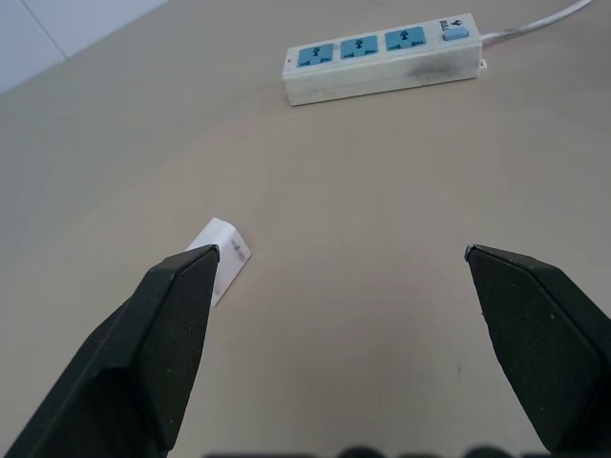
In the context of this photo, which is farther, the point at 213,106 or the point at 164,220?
the point at 213,106

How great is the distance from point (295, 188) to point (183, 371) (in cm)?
22.7

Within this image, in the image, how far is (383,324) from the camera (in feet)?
0.678

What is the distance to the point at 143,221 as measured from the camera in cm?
31.1

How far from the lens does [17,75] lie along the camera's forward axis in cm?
55.7

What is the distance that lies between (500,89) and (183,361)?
0.327 meters

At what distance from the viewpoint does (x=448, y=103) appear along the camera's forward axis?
31.2cm

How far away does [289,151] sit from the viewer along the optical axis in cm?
32.2

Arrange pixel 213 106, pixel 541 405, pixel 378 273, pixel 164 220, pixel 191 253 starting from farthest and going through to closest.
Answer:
pixel 213 106
pixel 164 220
pixel 378 273
pixel 191 253
pixel 541 405

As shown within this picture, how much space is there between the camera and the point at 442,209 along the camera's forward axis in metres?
0.250

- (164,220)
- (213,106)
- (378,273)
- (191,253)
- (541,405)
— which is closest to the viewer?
(541,405)

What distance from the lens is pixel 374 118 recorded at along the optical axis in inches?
12.73

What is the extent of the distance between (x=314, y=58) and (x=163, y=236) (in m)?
0.208

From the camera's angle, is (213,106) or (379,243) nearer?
(379,243)

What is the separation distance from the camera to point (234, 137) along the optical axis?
1.159 feet

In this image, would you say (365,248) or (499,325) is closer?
(499,325)

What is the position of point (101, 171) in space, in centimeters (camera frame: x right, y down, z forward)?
(-20.4, -5.8, 37.3)

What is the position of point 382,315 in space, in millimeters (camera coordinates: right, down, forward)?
(43, 48, 211)

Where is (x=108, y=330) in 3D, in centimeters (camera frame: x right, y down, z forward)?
(-3.3, 1.7, 6.3)

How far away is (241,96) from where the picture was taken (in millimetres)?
393

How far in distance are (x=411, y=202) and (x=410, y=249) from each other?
4.0 centimetres

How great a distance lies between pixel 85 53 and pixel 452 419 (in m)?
0.691

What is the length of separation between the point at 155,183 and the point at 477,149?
269 millimetres
